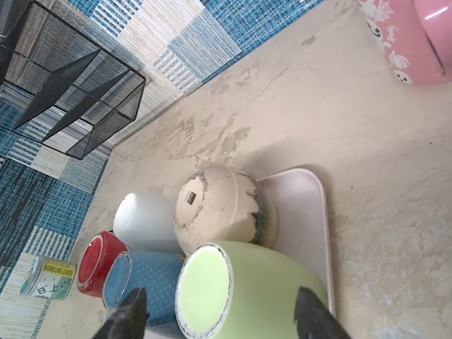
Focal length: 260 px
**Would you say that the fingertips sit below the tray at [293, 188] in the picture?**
Yes.

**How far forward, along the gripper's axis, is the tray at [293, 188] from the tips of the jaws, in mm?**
183 mm.

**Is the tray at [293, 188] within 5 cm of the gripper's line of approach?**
No.

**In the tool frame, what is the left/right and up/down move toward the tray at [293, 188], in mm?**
Right 79 mm and down 72 mm.

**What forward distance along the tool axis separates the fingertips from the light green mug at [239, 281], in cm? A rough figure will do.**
5 cm.

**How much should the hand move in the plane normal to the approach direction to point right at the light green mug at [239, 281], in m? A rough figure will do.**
Right 0.01 m and down 0.05 m.

